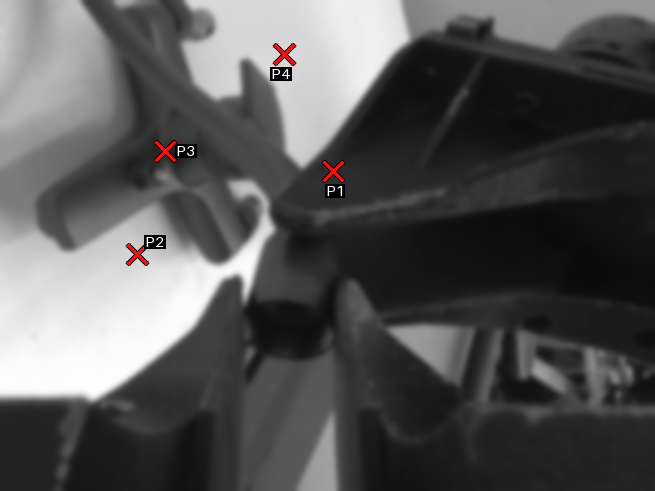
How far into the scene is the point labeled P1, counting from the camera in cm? about 15.5 centimeters
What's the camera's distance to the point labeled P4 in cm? about 52.8 centimeters
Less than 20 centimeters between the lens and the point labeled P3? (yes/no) no
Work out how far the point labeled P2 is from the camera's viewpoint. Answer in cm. about 38.0 centimeters
